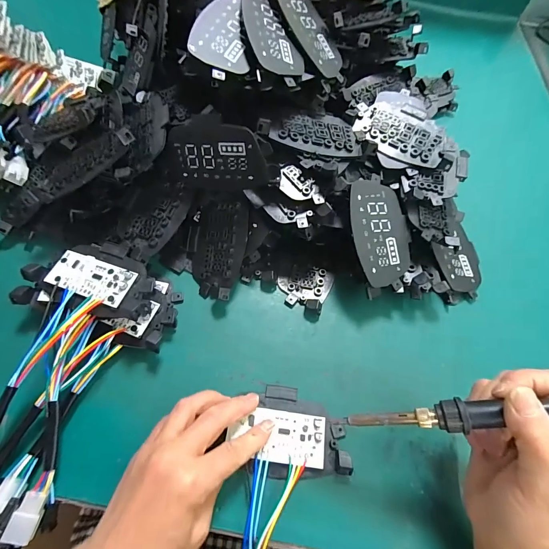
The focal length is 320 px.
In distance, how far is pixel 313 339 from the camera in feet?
1.037

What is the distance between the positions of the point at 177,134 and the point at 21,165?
0.196 m

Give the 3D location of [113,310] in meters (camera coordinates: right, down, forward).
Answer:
(-0.140, 0.032, 0.278)

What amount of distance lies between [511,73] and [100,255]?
73.7cm

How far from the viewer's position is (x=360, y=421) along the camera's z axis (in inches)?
8.70

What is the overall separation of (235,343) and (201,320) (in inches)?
1.67

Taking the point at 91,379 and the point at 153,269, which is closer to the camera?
the point at 91,379

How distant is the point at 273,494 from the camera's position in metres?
0.247

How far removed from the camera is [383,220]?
31.4 cm

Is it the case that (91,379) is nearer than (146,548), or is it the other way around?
(146,548)

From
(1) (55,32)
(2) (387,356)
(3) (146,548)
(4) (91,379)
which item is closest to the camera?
(3) (146,548)

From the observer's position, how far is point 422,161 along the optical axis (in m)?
0.337

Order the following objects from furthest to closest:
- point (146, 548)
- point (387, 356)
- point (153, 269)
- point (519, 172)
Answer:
point (519, 172) → point (153, 269) → point (387, 356) → point (146, 548)

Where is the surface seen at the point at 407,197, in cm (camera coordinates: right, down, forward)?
(13.9, -8.0, 33.1)

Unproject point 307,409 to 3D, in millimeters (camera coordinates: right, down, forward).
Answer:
(29, 119, 282)

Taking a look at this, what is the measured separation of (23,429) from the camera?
0.254m

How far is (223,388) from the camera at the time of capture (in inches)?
11.48

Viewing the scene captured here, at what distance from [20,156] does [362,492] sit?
480mm

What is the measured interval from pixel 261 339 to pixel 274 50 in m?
0.272

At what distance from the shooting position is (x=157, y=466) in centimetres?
20.8

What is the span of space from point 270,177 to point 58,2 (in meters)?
0.705

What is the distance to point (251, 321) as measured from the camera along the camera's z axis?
12.75 inches

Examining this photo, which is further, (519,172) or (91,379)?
(519,172)
